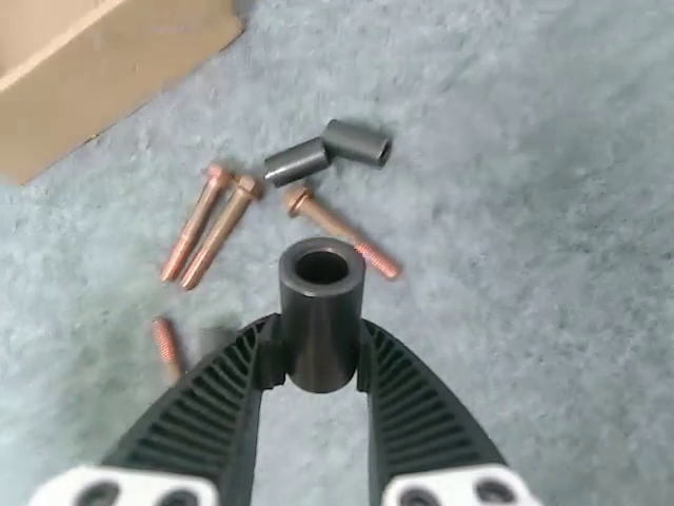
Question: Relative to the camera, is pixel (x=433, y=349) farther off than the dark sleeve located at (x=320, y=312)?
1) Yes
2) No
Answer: 1) Yes

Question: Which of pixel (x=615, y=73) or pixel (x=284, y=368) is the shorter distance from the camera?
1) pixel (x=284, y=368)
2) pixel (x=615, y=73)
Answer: 1) pixel (x=284, y=368)

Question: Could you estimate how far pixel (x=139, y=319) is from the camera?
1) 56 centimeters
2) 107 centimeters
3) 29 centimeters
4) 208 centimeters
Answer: 3) 29 centimeters

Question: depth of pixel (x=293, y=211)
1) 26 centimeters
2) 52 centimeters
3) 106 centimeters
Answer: 1) 26 centimeters

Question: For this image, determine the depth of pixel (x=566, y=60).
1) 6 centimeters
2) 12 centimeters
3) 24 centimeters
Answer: 3) 24 centimeters

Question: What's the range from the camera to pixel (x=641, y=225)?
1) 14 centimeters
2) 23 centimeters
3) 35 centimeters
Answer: 2) 23 centimeters

